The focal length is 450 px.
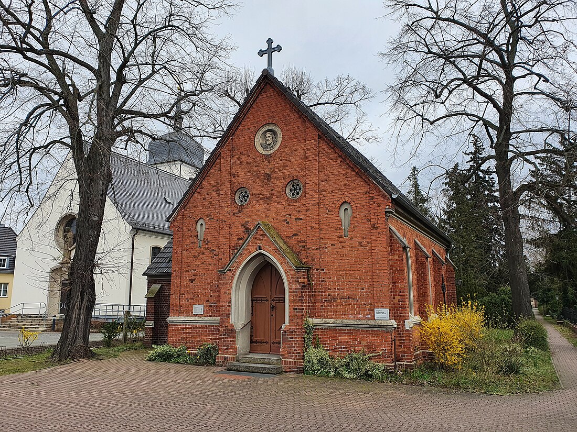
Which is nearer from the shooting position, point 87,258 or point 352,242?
point 352,242

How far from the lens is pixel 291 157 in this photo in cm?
1343

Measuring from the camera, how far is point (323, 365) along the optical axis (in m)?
11.5

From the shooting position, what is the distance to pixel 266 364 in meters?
12.3

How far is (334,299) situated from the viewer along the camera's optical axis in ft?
39.1

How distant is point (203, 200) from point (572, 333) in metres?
22.7

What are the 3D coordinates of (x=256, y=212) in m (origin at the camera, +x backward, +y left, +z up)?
(-13.73, 0.99, 0.10)

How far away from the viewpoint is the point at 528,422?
291 inches

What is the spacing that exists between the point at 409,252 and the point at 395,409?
18.4 feet

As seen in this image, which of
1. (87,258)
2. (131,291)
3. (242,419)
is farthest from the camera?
(131,291)

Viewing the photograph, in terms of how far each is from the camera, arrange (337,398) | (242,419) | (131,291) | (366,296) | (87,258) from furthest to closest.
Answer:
(131,291) > (87,258) > (366,296) > (337,398) > (242,419)

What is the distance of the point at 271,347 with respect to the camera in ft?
42.9

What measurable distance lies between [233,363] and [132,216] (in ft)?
67.1

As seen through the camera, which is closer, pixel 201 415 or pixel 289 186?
pixel 201 415

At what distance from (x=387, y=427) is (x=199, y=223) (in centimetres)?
958

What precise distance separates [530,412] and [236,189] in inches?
384

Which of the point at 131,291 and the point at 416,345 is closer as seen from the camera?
the point at 416,345

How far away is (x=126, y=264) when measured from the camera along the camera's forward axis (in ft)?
94.7

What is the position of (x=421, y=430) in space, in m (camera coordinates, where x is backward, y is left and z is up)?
(-6.82, -2.03, -3.28)

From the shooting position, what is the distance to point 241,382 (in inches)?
418

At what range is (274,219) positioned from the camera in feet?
43.9

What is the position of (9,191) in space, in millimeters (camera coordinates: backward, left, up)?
(-12586, 7861, 695)

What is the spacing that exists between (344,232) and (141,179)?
83.9 ft
